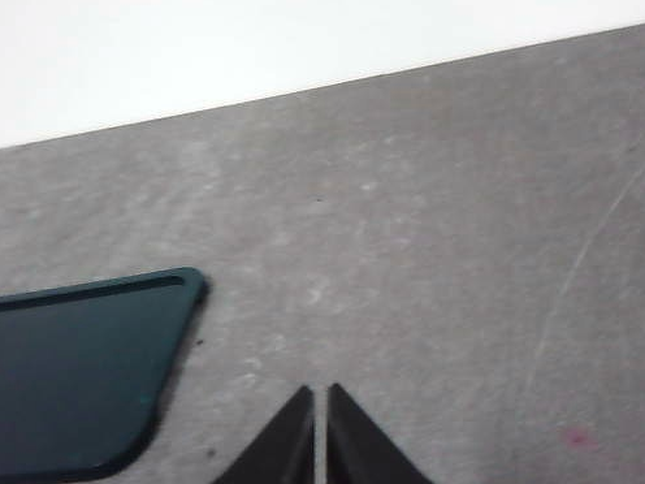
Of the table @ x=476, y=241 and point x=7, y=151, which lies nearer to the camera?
The table @ x=476, y=241 is closer to the camera.
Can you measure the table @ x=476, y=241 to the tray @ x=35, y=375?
0.275 m
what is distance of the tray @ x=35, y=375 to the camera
I'd say 0.343 m.
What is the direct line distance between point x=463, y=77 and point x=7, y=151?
Approximately 0.579 m.
